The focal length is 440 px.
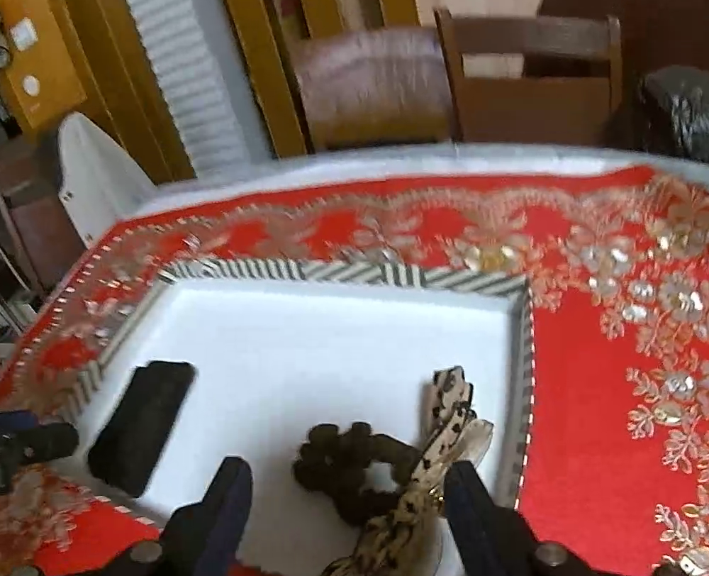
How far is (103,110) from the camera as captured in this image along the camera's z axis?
3.228ft

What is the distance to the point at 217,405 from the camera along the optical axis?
0.302 m

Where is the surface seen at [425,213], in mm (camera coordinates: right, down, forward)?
(75, -80, 451)

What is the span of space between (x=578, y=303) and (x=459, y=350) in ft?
0.371

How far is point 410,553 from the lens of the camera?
18.0 cm

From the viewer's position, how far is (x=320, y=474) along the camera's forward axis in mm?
233

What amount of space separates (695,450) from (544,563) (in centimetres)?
23.5

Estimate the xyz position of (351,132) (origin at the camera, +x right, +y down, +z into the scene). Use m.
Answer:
(-0.006, -0.381, 1.010)

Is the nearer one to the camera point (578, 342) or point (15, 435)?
point (15, 435)

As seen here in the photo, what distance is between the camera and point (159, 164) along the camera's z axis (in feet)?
3.816

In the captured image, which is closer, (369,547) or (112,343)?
(369,547)

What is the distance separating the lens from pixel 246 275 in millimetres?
384

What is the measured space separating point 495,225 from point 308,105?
740 mm

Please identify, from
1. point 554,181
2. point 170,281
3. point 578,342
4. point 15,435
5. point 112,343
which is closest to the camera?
point 15,435

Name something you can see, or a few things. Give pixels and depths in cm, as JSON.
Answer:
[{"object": "tray", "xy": [335, 325], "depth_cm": 34.0}]

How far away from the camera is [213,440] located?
27.8 centimetres

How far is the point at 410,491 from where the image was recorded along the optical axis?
0.682 feet

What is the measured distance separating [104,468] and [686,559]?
14.92 inches
